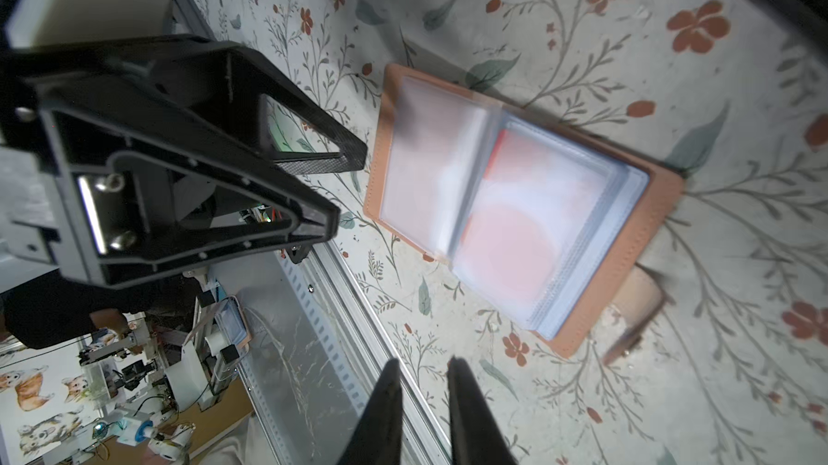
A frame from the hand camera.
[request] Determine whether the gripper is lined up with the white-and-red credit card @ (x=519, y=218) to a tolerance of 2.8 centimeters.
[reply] no
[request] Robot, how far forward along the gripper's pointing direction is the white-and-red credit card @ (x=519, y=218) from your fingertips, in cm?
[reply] 7.6 centimeters
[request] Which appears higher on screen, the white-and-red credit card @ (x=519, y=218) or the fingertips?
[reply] the white-and-red credit card @ (x=519, y=218)
